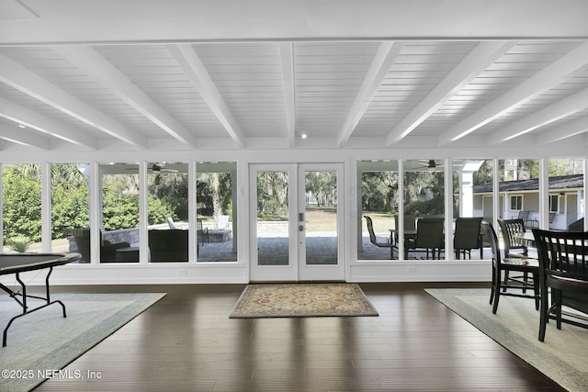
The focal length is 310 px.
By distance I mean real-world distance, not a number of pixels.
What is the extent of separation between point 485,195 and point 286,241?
11.8ft

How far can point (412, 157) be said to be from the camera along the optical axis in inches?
218

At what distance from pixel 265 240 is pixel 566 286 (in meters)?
4.00

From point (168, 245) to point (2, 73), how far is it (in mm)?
3619

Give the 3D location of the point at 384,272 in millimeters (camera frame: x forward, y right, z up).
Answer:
(5438, 1575, -1327)

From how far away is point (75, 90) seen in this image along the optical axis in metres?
3.08

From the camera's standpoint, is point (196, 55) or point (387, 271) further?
point (387, 271)

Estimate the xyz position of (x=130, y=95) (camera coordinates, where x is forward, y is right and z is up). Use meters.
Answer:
(2.86, -1.50, 0.92)

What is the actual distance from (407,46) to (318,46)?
67cm

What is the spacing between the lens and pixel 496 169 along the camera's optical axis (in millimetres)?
5438

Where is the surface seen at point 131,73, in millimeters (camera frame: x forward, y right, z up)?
(2732, -1418, 1068)

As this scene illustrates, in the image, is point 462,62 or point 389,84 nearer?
point 462,62

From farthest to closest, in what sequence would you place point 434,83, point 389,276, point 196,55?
point 389,276 → point 434,83 → point 196,55

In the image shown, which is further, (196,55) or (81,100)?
(81,100)

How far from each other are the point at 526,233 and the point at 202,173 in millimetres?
5478

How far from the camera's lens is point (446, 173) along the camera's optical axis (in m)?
5.51

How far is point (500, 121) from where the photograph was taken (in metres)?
4.43

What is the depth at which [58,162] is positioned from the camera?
5461 millimetres

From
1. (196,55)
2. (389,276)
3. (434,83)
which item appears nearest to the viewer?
(196,55)

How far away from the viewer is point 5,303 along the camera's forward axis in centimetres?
439

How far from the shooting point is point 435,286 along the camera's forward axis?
5.06 meters

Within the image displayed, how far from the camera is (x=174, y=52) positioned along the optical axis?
209 centimetres

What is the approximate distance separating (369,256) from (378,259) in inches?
5.9
